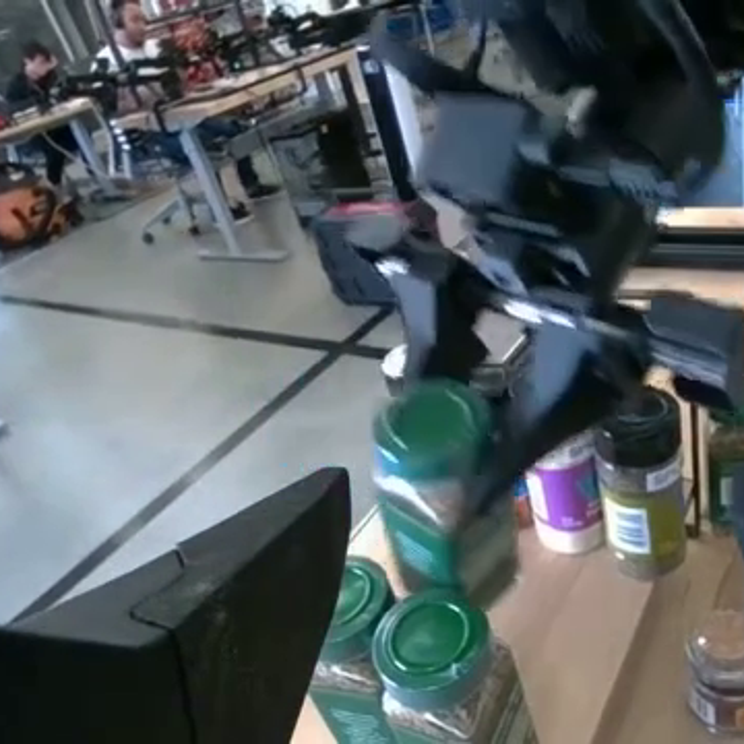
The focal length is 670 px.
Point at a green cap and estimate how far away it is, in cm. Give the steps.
Pixel: (435, 633)
Endpoints: (381, 674), (488, 624)
Size in pixels = sqrt((488 - 381)^2 + (674 - 624)^2) = 118 px
True size: about 4.2 cm
Depth = focal length * true size / size in pixels = 670 * 4.2 / 118 = 23.8 cm
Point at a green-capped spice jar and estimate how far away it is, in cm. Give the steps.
Pixel: (453, 699)
Endpoints: (385, 694), (511, 659)
Size in pixels = sqrt((511 - 385)^2 + (694 - 659)^2) = 131 px
True size: about 4.9 cm
Depth = focal length * true size / size in pixels = 670 * 4.9 / 131 = 25.1 cm
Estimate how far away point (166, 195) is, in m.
5.134
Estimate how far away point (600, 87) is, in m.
0.239
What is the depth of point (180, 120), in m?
3.279
